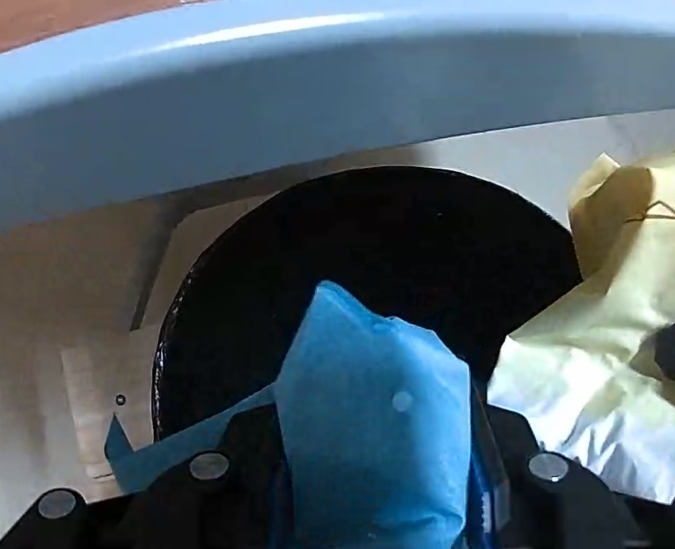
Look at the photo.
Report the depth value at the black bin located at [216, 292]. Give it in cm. 22.1 centimetres
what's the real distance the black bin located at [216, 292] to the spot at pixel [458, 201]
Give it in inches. 5.2 inches
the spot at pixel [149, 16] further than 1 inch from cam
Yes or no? Yes
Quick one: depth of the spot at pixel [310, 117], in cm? 9.1 centimetres
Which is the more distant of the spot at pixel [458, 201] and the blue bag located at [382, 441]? The spot at pixel [458, 201]
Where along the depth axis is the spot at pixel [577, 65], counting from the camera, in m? 0.097 metres
